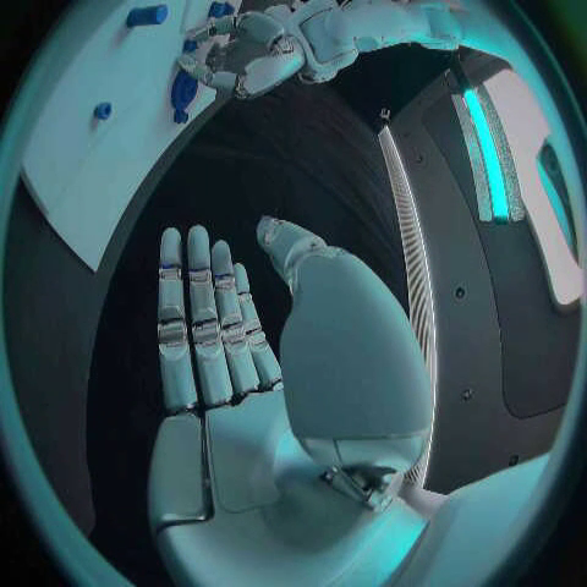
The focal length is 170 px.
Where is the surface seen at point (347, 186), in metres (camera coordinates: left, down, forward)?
(-0.473, -0.683, 1.175)

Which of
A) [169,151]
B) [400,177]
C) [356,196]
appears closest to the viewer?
[169,151]

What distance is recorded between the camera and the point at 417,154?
4.734 ft

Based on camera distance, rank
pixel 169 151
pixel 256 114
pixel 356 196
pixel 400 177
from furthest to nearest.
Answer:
pixel 400 177 → pixel 356 196 → pixel 256 114 → pixel 169 151

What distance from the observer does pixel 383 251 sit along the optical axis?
49.64 inches

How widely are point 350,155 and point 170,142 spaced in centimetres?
161.5

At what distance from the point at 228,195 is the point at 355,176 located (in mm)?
1155

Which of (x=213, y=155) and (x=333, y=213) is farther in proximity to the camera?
(x=333, y=213)

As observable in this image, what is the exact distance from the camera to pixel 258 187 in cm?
77.0

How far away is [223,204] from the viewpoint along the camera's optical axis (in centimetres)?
66.8

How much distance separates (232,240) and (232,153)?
42.7 cm

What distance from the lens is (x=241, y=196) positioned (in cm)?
71.6

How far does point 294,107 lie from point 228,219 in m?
1.123

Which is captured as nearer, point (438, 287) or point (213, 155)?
point (213, 155)

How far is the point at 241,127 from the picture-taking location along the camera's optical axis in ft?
2.576

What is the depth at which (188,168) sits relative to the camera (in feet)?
2.005

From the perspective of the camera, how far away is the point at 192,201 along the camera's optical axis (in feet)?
1.976

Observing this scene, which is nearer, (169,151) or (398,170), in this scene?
(169,151)

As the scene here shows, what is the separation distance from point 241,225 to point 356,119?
7.577 ft

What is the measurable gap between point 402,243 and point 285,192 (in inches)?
51.98

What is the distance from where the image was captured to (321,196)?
38.78 inches

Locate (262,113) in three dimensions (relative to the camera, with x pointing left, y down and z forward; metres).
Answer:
(0.183, -0.999, 0.881)

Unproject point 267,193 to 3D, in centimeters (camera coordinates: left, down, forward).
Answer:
(11.0, -40.7, 78.8)
